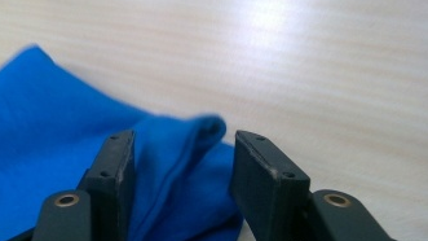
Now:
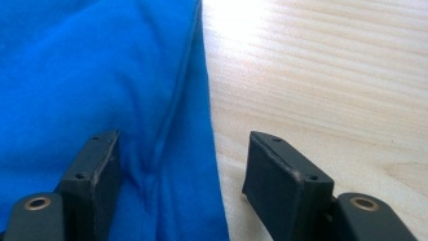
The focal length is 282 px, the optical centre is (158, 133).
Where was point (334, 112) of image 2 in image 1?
[372, 161]
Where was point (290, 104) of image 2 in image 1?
[322, 152]
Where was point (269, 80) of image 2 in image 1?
[300, 126]
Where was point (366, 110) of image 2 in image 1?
[411, 160]
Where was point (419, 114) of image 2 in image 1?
out of view
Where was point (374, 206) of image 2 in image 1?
on the gripper
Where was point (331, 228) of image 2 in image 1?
on the gripper
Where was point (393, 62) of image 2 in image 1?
out of view
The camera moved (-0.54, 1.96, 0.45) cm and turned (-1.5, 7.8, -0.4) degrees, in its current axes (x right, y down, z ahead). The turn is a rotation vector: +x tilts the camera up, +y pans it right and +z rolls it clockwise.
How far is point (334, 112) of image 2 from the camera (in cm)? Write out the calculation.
Match in image 1: (372, 161)
Lens distortion: small
Corrected for the turn = (372, 161) rotated by (1.5, -7.8, 0.4) degrees = (316, 153)
Disparity in y = 153 − 112 = 41 px
Pixels from centre = 153 − 133 = 20 px
Depth = (focal length × move down − pixels from centre × move ahead) ÷ disparity = (282 × 1.96 − 20 × 0.45) ÷ 41 = (552.72 − 9) ÷ 41 = 543.72 ÷ 41 = 13.3 cm
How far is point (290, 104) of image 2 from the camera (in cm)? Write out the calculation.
Match in image 1: (322, 152)
Lens distortion: small
Corrected for the turn = (322, 152) rotated by (1.5, -7.8, 0.4) degrees = (274, 145)
Disparity in y = 145 − 104 = 41 px
Pixels from centre = 145 − 133 = 12 px
Depth = (focal length × move down − pixels from centre × move ahead) ÷ disparity = (282 × 1.96 − 12 × 0.45) ÷ 41 = (552.72 − 5.4) ÷ 41 = 547.32 ÷ 41 = 13.3 cm
